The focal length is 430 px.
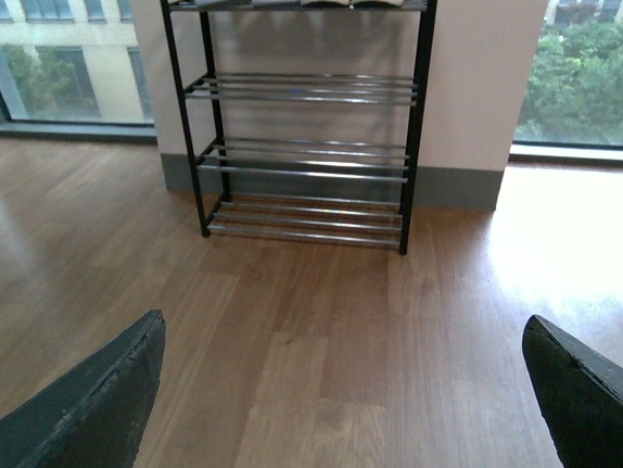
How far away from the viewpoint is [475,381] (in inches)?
27.59

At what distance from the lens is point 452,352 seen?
752mm

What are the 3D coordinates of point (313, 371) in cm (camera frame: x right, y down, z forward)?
(0.3, 23.1, 72.6)

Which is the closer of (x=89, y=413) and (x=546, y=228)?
(x=89, y=413)

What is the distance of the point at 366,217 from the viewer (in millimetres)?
1105

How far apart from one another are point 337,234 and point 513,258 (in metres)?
0.399

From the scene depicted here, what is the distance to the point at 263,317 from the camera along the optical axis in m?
0.831

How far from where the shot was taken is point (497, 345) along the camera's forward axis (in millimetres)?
761

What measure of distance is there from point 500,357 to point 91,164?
4.220 feet

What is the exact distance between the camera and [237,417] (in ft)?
2.167

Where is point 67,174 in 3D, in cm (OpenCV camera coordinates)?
(-75.4, -18.5, 132.3)

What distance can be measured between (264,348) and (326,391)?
14.1 cm

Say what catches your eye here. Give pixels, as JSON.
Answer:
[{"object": "pale wall", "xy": [484, 61]}]

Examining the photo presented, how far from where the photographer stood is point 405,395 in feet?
2.243

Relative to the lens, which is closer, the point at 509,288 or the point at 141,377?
the point at 141,377

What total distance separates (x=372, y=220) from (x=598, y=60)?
0.773 metres

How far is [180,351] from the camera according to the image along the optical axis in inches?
30.23

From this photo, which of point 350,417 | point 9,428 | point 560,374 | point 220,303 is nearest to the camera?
point 9,428
